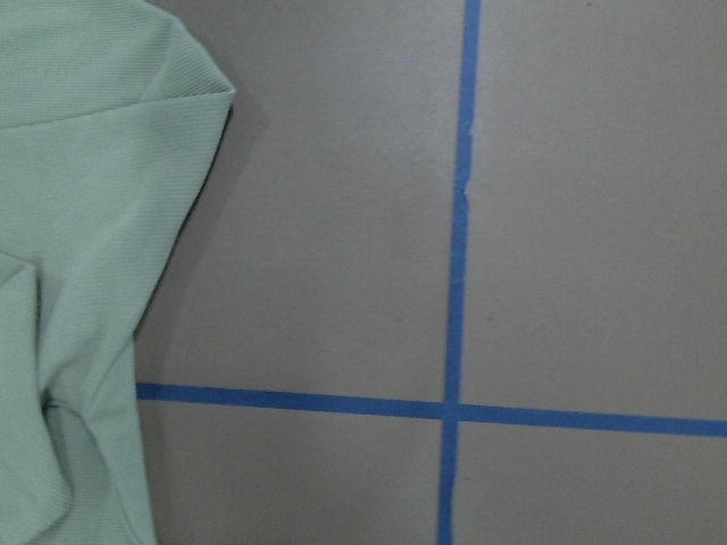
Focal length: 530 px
### How far into the scene is the point at (x=198, y=428), counting from the camera? Answer in centimetres. Leave out the unit.
30.7

### How far from the camera would you say the point at (x=347, y=362) is? Answer in centimetres. Leave out the unit.
31.3

### Looking at this photo, what's the depth of the point at (x=636, y=229)? Answer in centimetres. Leave out the unit.
32.6

### Need depth of the point at (x=640, y=44) from the camera. Answer in centimetres. Leave out the unit.
33.8

